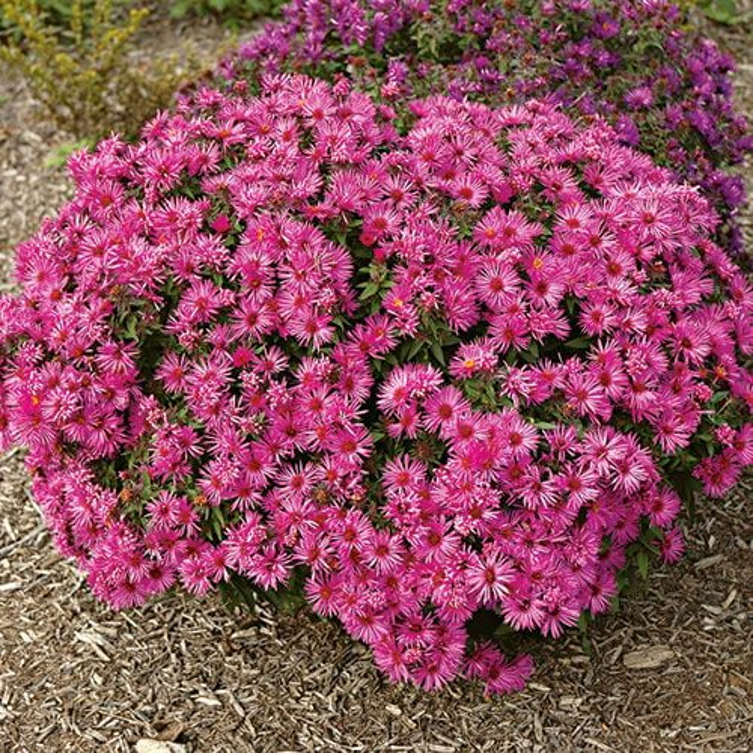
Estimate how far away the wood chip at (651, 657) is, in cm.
307.6
